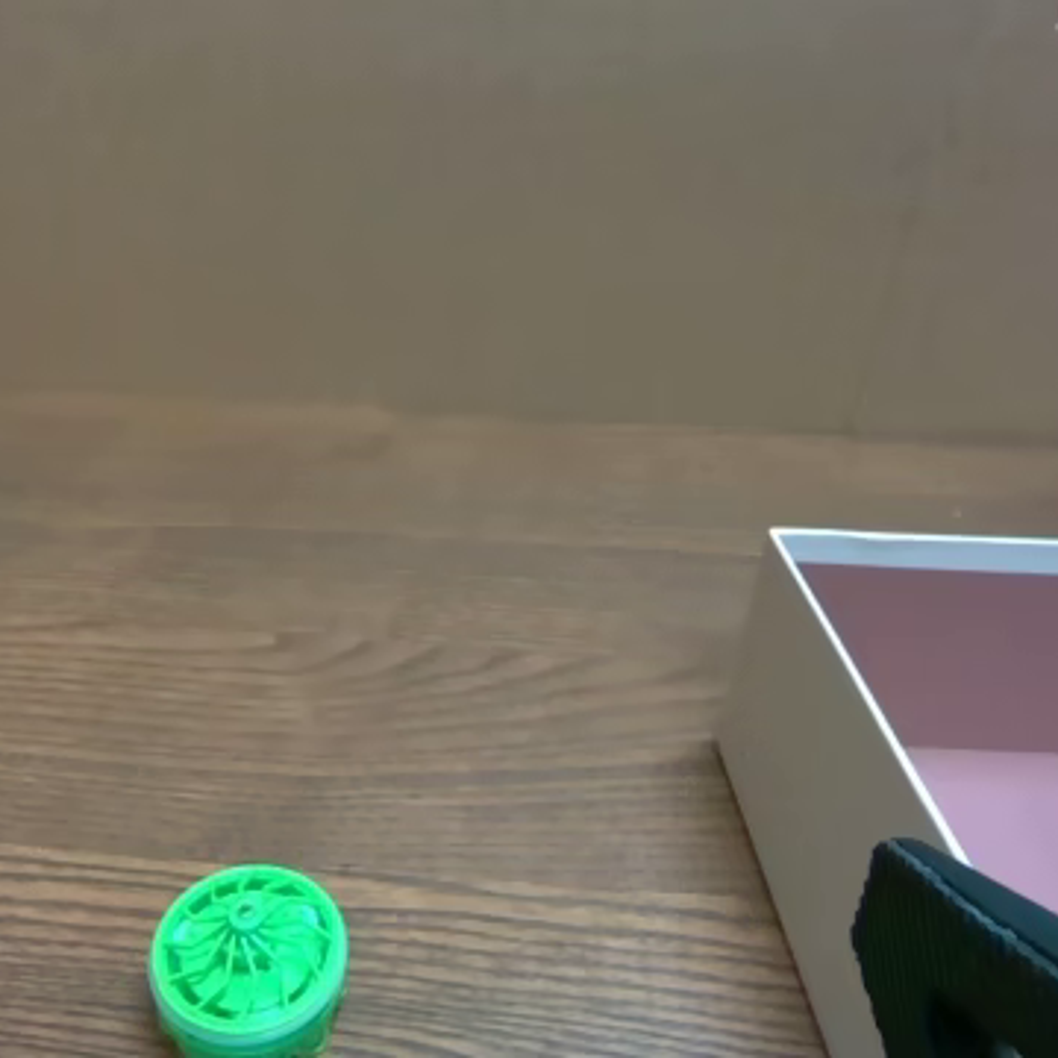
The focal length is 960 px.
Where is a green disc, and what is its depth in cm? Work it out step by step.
Position in the image: (251, 953)
Opposite edges: (151, 961), (345, 961)
Span in the image = 345 - 151 = 194 px
Physical span ≈ 4.9 cm
Distance from the camera = focal length × physical span / span in the image = 960 × 4.9 / 194 = 24.2 cm
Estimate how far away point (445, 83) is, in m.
0.51
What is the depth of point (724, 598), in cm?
43.6
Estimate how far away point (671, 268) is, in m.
0.55
